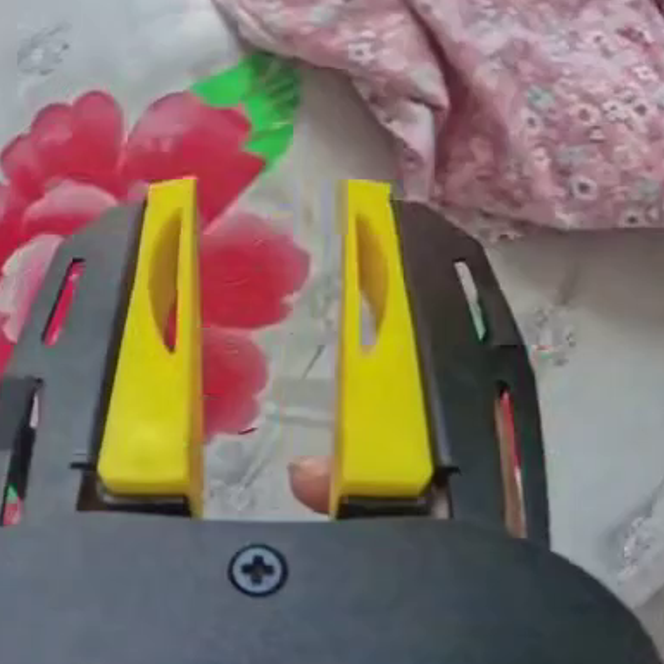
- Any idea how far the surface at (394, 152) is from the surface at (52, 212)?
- 158 mm
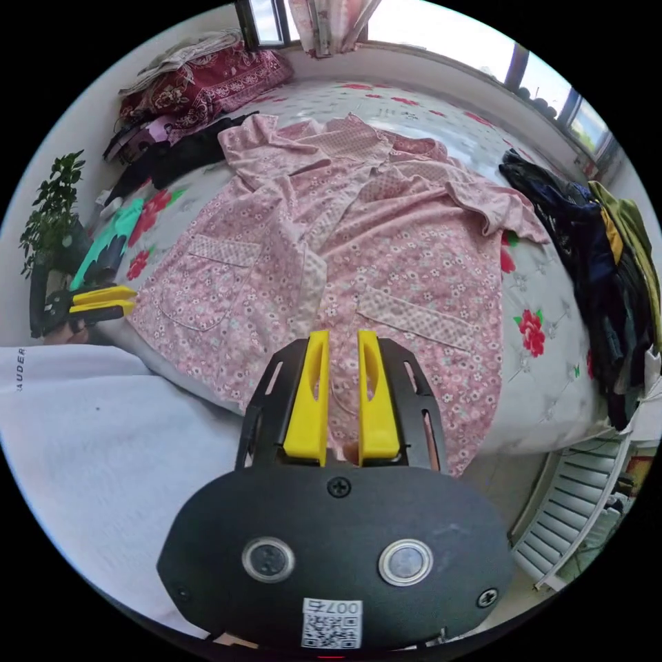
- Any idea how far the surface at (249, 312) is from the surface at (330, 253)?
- 114 mm
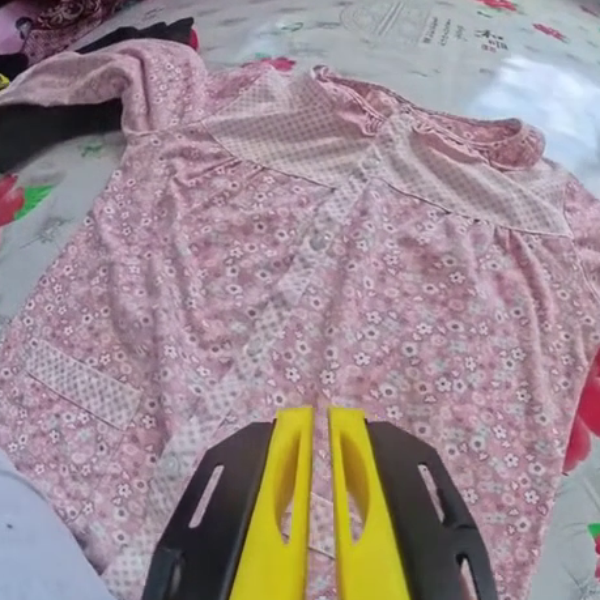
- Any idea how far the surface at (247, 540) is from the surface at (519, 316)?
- 298 mm
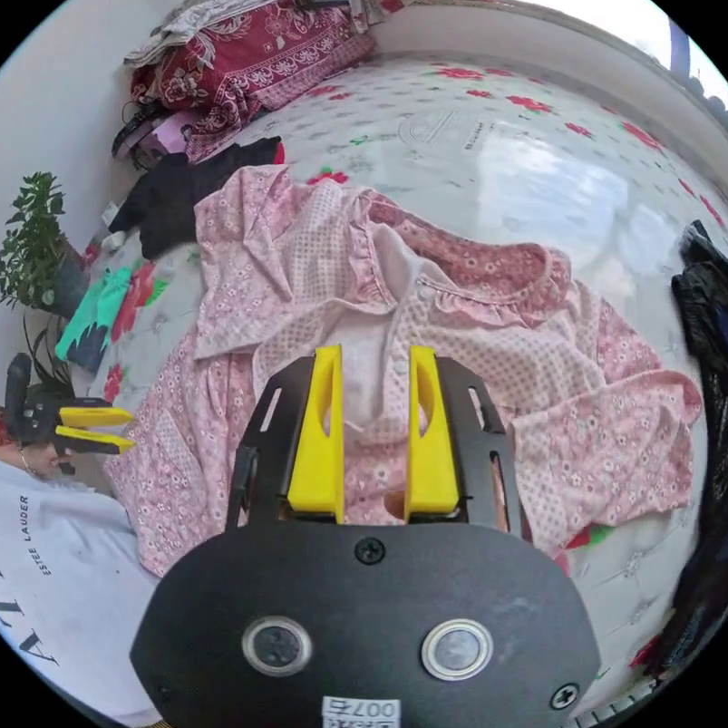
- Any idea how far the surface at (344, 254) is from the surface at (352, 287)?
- 48 mm
